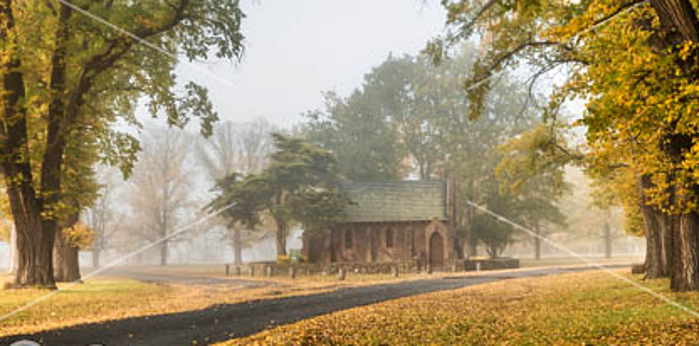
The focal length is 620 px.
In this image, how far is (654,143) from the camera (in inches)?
661

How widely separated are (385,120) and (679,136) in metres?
51.3

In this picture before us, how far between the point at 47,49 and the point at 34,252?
7.90 m

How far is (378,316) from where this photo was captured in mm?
15535

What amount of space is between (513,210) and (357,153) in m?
16.0

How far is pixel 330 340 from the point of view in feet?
36.2

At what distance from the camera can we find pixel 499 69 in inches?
793

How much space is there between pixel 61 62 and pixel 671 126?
20370 millimetres

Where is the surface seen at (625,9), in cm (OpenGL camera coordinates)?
(515, 306, -1138)

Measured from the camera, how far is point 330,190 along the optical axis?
4238 centimetres

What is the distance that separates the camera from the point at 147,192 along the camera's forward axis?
7117 centimetres

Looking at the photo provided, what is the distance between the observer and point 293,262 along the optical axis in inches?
1670

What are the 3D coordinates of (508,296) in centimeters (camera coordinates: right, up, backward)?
(541, -419, -2124)

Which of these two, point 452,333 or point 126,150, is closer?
point 452,333

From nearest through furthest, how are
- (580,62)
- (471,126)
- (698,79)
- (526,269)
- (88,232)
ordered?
(698,79), (580,62), (88,232), (526,269), (471,126)

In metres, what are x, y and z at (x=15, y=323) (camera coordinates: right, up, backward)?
(-8.06, -3.62, -15.17)

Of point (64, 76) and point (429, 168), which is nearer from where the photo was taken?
point (64, 76)

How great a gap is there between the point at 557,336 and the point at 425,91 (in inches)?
2225

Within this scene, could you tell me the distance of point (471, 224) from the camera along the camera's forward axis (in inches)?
2136

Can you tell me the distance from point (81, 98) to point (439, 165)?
1857 inches

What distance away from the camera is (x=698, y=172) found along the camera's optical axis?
34.9 ft

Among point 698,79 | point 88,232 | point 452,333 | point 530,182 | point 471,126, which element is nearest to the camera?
point 698,79

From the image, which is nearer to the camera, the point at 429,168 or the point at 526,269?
the point at 526,269
